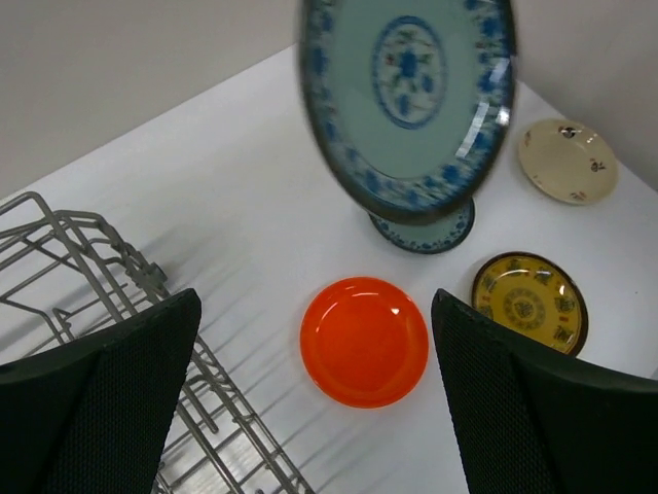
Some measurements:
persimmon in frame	no
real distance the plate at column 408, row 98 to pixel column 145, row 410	18.1 centimetres
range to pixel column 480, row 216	56.2 centimetres
